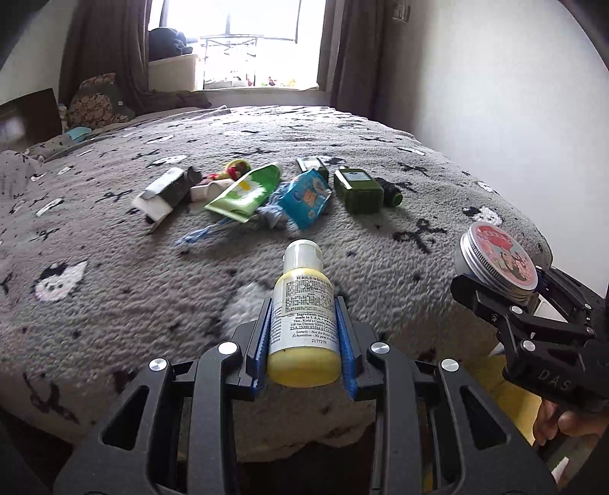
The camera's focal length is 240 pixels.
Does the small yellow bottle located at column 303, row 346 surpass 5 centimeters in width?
Nope

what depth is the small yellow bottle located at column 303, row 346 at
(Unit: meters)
0.080 meters

